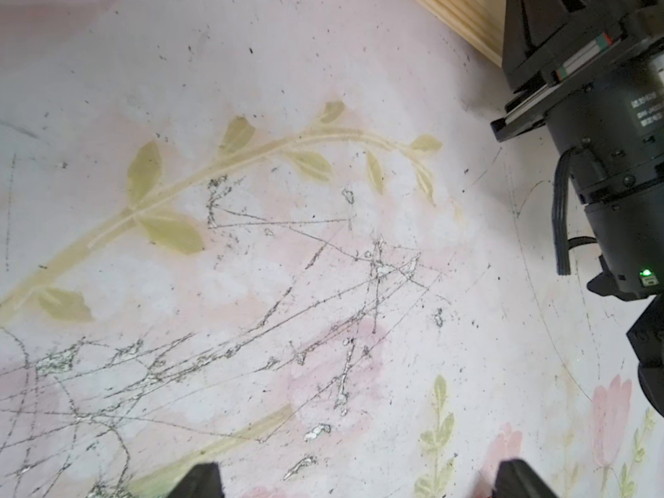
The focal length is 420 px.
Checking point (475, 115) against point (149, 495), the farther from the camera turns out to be point (475, 115).
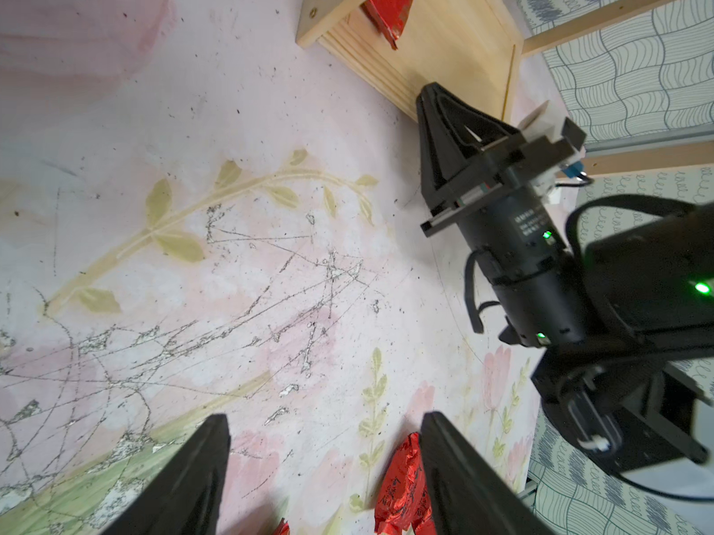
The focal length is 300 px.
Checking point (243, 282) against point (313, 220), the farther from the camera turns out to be point (313, 220).
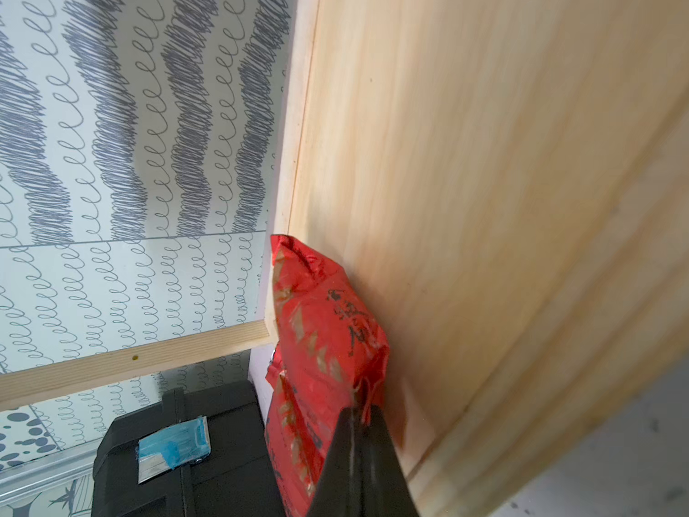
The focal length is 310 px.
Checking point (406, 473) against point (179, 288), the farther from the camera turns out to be point (179, 288).
